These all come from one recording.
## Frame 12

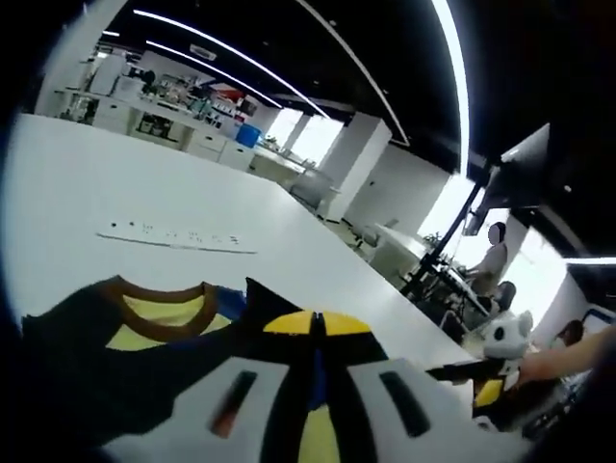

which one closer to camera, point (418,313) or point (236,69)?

Point (418,313) is in front.

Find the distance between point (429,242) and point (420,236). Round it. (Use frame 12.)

About 1.1 m, straight-line.

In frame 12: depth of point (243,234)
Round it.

It's 0.4 m away.

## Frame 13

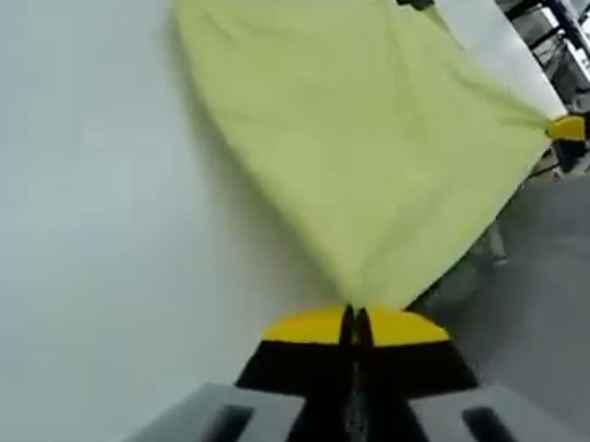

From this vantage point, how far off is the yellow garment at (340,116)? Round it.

0.2 m or so.

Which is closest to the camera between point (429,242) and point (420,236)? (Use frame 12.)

I'd say point (429,242).

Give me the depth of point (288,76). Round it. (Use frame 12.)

Approximately 4.0 m.

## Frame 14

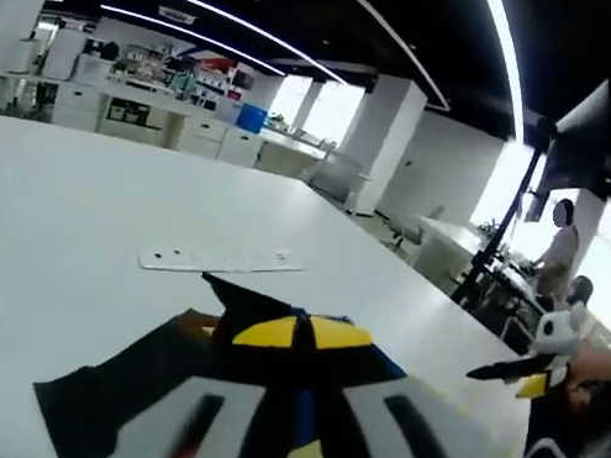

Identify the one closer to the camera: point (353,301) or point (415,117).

The nearer one is point (353,301).

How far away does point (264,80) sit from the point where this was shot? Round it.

Close to 5.6 m.

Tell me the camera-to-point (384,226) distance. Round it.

The camera is 4.5 m from point (384,226).

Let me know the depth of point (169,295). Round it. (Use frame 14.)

Its depth is about 0.3 m.

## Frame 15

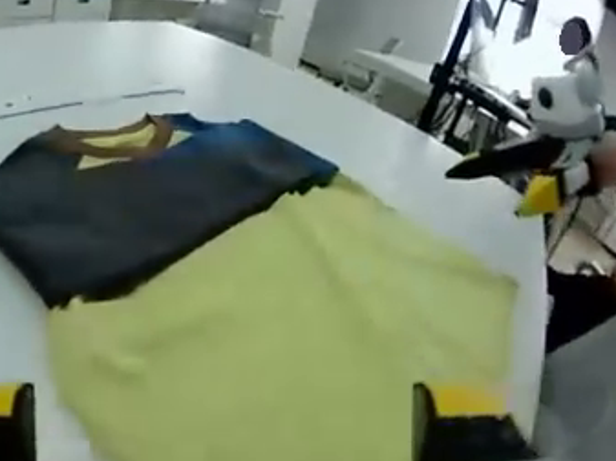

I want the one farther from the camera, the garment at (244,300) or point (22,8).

I think point (22,8).

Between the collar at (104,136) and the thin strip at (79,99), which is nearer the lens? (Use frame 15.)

Looks like the collar.

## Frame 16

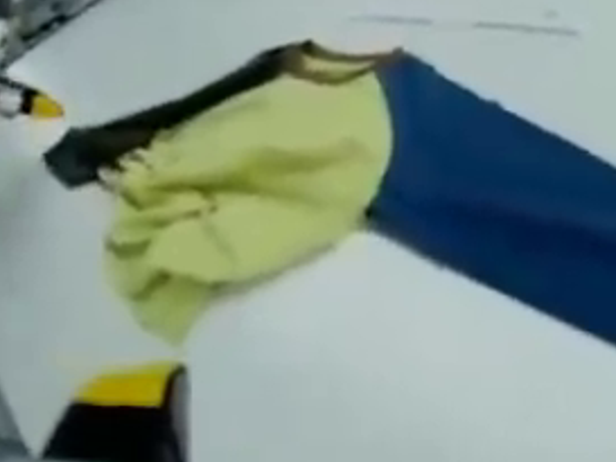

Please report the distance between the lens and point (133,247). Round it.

It's roughly 0.4 m from the lens.

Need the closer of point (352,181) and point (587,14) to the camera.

Point (352,181), by the look of it.

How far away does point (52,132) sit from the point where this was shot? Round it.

About 0.7 m.

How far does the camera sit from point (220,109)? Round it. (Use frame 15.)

About 0.5 m from the camera.

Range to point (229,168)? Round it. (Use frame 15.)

That's 0.4 m.

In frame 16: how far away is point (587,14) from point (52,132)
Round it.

Best guess: 0.8 m.

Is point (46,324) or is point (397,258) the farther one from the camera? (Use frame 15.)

Point (397,258) is further.

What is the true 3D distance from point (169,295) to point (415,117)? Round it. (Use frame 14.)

Looks like 5.0 m.

